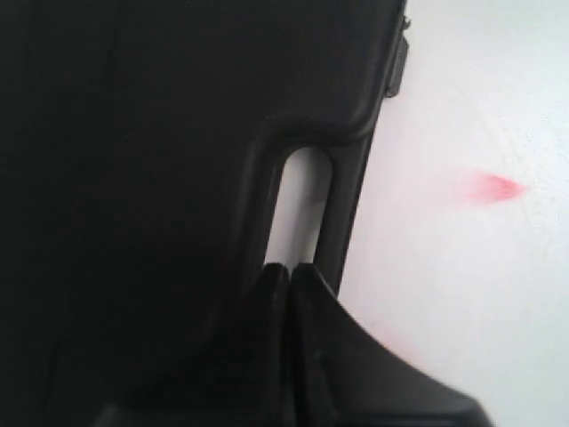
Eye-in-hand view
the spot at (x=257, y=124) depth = 17.8 cm
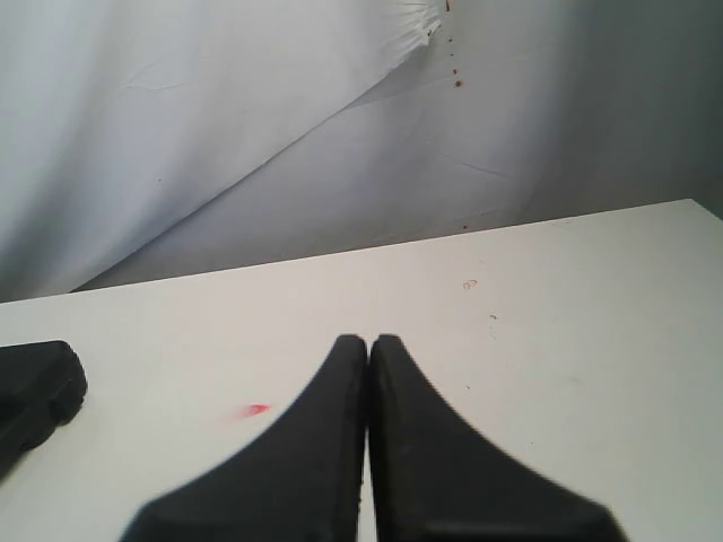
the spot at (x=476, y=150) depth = 92.6 cm
